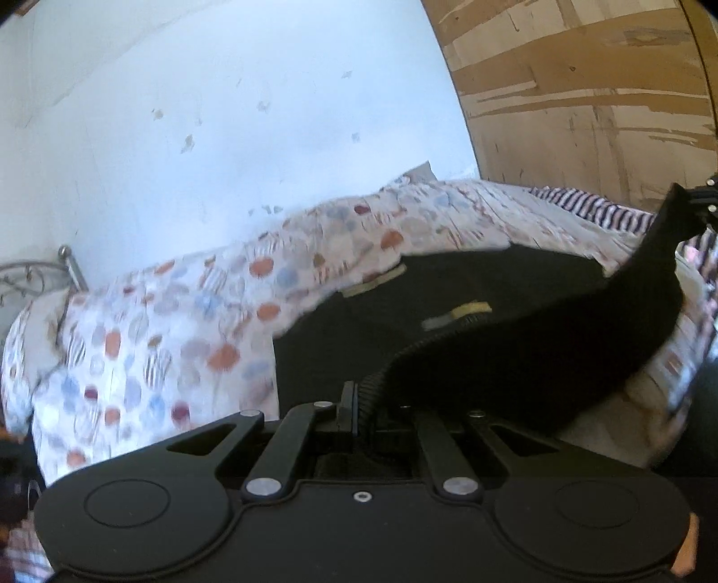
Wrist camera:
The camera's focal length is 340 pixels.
### Is a striped cloth in the frame?
yes

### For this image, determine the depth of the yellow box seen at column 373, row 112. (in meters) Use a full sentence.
I can't tell, because I don't see any yellow box.

### How far is the wooden wardrobe seen at column 584, row 99 away from pixel column 264, row 358, in meters? Use a full sentence.
distance from the wooden wardrobe seen at column 584, row 99 to pixel column 264, row 358 is roughly 1.227 m

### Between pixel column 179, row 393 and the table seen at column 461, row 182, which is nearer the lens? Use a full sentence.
I can't find the table in this picture.

